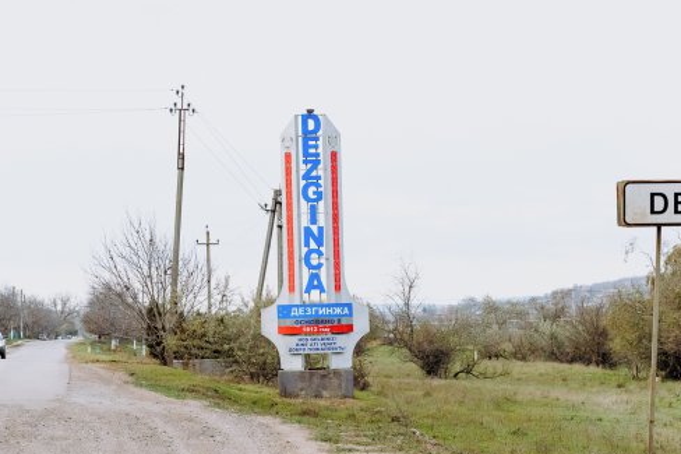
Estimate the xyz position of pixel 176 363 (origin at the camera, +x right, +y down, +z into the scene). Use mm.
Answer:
(-5787, 4841, 33967)

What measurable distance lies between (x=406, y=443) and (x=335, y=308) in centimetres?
827

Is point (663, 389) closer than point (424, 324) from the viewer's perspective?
Yes

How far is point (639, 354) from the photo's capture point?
4397 cm

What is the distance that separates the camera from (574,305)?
6050 cm

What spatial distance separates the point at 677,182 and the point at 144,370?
20.4m

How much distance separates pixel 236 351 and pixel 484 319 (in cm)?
2670

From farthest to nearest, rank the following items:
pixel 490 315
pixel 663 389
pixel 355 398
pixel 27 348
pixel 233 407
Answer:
1. pixel 27 348
2. pixel 490 315
3. pixel 663 389
4. pixel 355 398
5. pixel 233 407

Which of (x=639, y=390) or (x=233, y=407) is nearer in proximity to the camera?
(x=233, y=407)

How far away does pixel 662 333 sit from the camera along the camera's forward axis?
42.9m

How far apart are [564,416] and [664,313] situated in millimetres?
22720

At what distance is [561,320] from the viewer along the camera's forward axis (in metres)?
60.1

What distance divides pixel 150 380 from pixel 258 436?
10.6m

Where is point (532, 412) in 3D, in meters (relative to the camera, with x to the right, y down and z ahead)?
(4.82, 4.66, 23.68)

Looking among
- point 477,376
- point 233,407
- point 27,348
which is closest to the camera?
point 233,407

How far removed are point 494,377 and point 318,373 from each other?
23.8 meters

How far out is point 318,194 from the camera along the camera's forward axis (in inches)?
851

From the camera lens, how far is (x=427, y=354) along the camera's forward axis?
45271mm

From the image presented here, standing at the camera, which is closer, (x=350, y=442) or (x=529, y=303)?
(x=350, y=442)

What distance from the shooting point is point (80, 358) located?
3860cm

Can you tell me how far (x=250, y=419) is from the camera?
52.8ft

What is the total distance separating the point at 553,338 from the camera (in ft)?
190

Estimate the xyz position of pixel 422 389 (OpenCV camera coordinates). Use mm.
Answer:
(2641, 5241, 30688)
